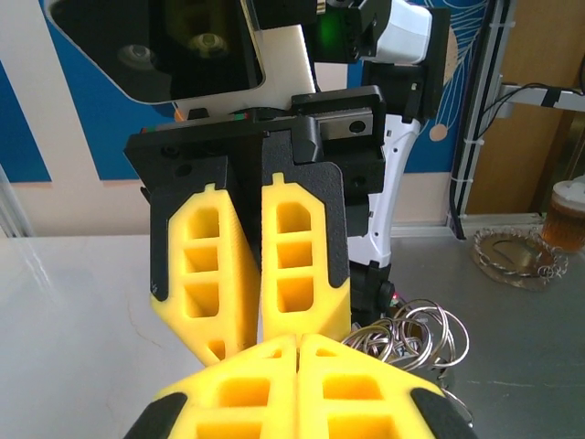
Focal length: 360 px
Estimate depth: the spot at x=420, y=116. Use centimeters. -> 43.5 cm or so.
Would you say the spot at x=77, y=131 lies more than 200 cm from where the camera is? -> no
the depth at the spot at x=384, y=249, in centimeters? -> 46.7 cm, roughly.
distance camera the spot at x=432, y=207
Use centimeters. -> I'd estimate 80.8 cm.
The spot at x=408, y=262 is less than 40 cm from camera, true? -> no
